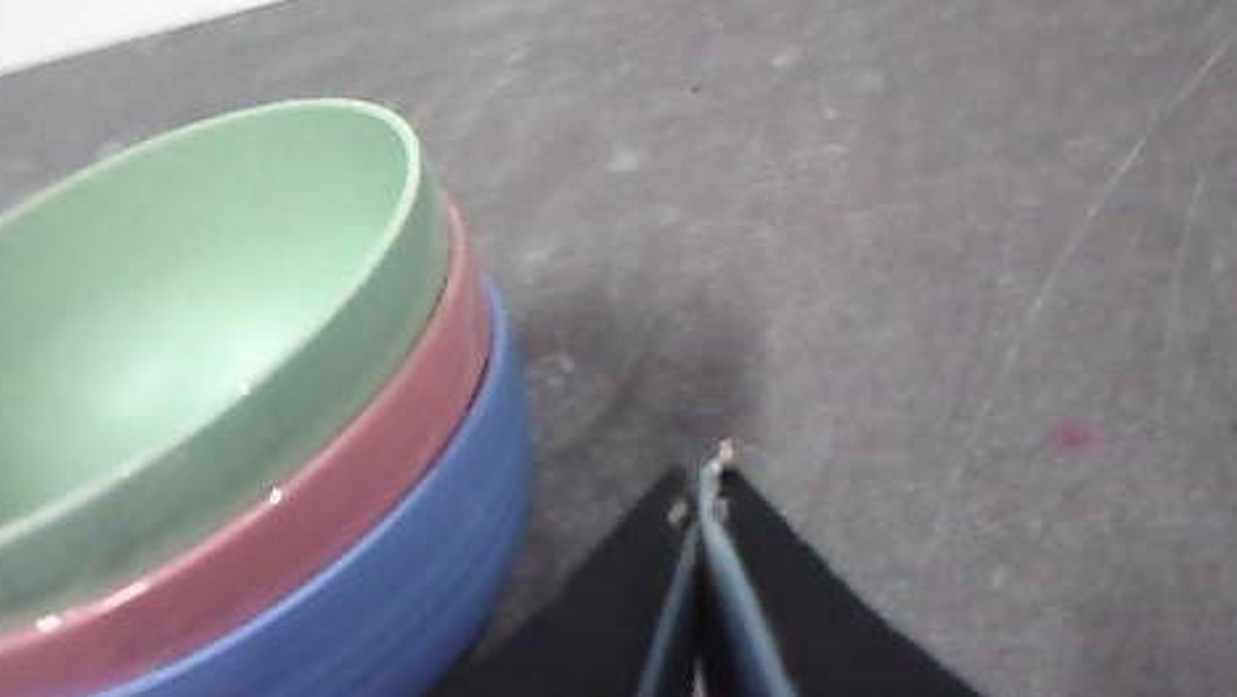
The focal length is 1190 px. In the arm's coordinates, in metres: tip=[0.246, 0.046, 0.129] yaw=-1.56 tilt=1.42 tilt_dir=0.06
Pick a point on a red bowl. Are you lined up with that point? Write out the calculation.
Red bowl: pixel (287, 520)
Going straight down, the gripper lands: below the image
Offset right in the image ≈ -0.085 m
Offset up in the image ≈ 0.058 m
Image right, in the arm's axes = (cos(yaw), sin(yaw)) = (cos(-1.56), sin(-1.56)) = (0.011, -1.000)
Image up, in the arm's axes = (-sin(yaw), cos(yaw)) = (1.000, 0.011)
Move = offset right × image right + offset up × image up = -0.085 × (0.011, -1.000) + 0.058 × (1.000, 0.011) = (0.057, 0.086) m
New position = tip + move = (0.246, 0.046) + (0.057, 0.086) = (0.303, 0.132) m
Length of the move = √(0.057² + 0.086²) = 0.103 m
Lined up (within 0.02 m)? 0.103 ≥ 0.02, so no
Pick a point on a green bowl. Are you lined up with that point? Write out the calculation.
Green bowl: pixel (128, 343)
Going straight down, the gripper lands: below the image
Offset right in the image ≈ -0.170 m
Offset up in the image ≈ 0.162 m
Image right, in the arm's axes = (cos(yaw), sin(yaw)) = (cos(-1.56), sin(-1.56)) = (0.011, -1.000)
Image up, in the arm's axes = (-sin(yaw), cos(yaw)) = (1.000, 0.011)
Move = offset right × image right + offset up × image up = -0.170 × (0.011, -1.000) + 0.162 × (1.000, 0.011) = (0.160, 0.172) m
New position = tip + move = (0.246, 0.046) + (0.160, 0.172) = (0.406, 0.218) m
Length of the move = √(0.160² + 0.172²) = 0.235 m
Lined up (within 0.02 m)? 0.235 ≥ 0.02, so no
